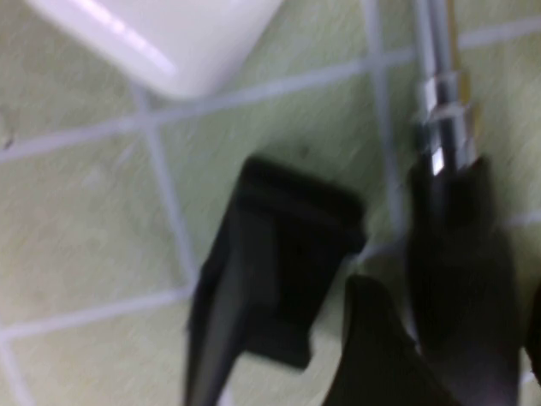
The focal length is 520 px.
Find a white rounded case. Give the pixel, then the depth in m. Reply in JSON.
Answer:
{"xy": [163, 37], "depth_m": 0.091}

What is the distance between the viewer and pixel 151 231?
11.9 cm

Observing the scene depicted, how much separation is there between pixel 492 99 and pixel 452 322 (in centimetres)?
4.8

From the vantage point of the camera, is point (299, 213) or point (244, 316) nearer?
point (244, 316)

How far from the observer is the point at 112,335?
0.125m

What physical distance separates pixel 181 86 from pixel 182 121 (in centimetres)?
2.0

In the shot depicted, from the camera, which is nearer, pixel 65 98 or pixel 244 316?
pixel 244 316

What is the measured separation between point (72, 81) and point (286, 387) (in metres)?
0.087

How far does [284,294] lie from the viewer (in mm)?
109

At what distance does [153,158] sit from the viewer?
11.4 cm

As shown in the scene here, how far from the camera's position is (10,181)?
0.377 feet

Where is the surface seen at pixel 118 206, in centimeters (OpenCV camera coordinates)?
(-3.4, 0.1, 11.7)

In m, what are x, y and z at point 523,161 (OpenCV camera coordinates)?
(0.056, -0.009, 0.117)

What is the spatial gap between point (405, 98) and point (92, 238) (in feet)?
0.249

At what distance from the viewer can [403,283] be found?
12.3 centimetres

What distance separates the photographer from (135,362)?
0.127 metres

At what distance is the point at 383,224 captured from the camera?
4.71 inches

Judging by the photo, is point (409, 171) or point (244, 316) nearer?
point (244, 316)
